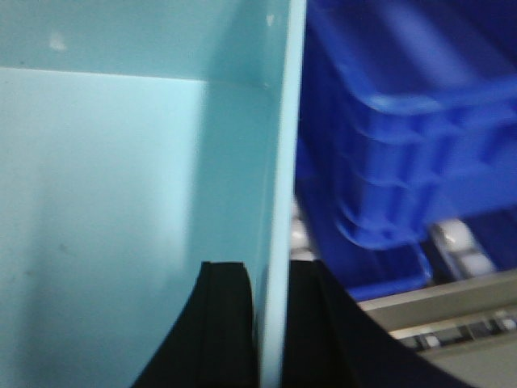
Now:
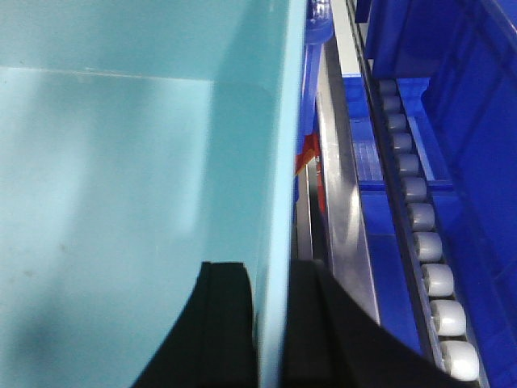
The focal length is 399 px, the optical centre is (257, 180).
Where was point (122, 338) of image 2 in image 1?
[123, 343]
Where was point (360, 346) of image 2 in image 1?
on the gripper
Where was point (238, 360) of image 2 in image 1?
on the gripper
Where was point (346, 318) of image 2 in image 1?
on the gripper
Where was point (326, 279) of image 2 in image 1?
on the gripper
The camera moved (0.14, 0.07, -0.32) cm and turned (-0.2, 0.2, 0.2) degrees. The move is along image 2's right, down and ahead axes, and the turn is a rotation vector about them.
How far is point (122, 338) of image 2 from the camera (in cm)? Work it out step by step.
Same point in image 1: (123, 343)
Lens distortion: small
Without the rotation = (123, 343) rotated by (0.2, -0.2, -0.2) degrees = (122, 342)
Shift in y = 342 - 338 = 4 px, too small to triangulate
Depth by eye ~ 19.6 cm
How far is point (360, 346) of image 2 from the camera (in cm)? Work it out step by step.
Same point in image 1: it moves with the camera, so can't triangulate
Depth by eye ~ 7.3 cm
